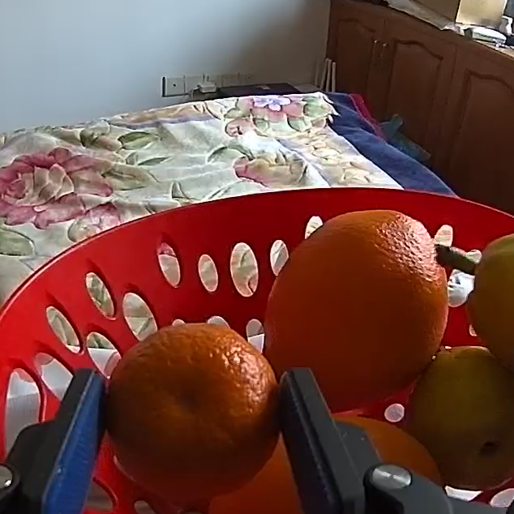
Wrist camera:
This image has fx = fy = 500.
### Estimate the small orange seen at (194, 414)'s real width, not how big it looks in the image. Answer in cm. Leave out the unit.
4

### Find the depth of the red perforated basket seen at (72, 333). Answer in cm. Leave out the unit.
20

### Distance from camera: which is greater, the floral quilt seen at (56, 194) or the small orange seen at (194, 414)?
floral quilt

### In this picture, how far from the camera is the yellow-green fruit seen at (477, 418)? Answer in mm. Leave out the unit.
153

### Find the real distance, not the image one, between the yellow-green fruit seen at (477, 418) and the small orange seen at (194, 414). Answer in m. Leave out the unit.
0.11

